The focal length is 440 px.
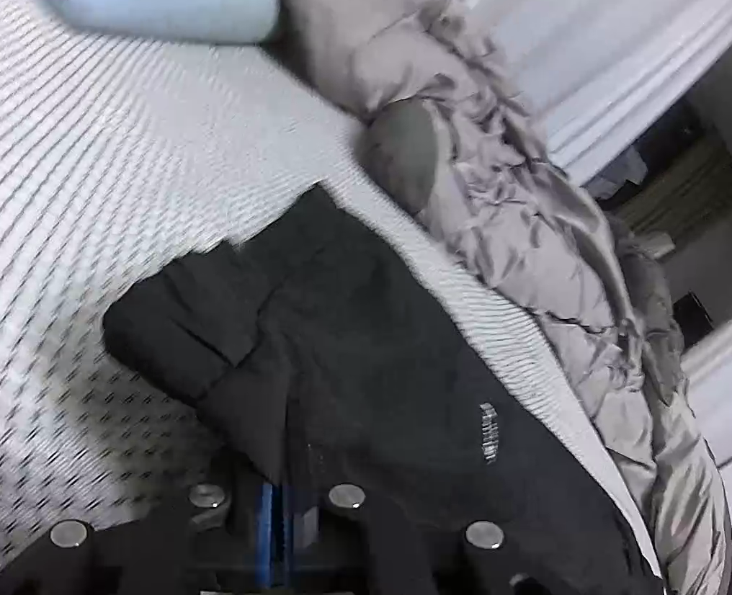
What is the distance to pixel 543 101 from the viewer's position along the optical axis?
1738mm

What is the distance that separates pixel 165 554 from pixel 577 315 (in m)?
0.777

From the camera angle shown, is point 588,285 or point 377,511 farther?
point 588,285

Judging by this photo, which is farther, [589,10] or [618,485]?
[589,10]

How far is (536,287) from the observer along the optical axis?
0.646 metres

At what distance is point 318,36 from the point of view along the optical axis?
548mm

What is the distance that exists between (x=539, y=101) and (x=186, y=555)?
208.1cm

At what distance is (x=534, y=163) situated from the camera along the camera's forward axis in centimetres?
79.3

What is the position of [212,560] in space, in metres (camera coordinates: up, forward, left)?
(-0.047, 0.065, 0.025)

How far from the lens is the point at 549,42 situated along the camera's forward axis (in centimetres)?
158.9

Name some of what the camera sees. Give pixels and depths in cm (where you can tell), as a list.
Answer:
- grey quilted duvet (542, 215): 76.1 cm
- black pants (362, 359)

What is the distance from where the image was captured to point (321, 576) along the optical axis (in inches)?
2.60

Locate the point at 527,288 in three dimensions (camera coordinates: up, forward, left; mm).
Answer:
(13, 626, -239)

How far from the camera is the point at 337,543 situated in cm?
7.4

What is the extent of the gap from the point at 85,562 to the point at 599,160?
214.3 cm

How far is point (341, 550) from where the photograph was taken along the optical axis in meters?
0.071

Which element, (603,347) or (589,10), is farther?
(589,10)

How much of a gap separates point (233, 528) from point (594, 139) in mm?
2082
